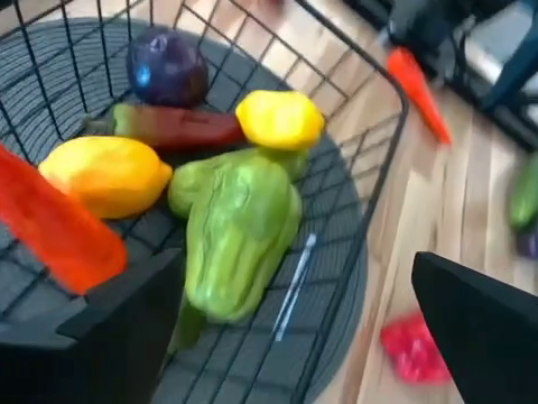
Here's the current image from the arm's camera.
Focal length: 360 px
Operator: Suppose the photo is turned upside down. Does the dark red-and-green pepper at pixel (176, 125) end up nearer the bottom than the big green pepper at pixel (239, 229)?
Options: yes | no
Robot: yes
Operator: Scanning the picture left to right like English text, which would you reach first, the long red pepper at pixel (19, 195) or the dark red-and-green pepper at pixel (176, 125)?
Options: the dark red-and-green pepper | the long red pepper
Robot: the long red pepper
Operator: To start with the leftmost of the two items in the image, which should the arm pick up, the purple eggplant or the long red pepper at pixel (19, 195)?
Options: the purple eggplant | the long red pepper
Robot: the long red pepper
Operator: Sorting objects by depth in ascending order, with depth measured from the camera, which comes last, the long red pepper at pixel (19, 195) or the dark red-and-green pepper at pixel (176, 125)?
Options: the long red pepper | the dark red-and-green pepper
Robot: the dark red-and-green pepper
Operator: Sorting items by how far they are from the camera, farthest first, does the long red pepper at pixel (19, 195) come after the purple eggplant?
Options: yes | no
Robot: yes
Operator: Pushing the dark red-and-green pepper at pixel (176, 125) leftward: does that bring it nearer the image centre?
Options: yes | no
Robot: no
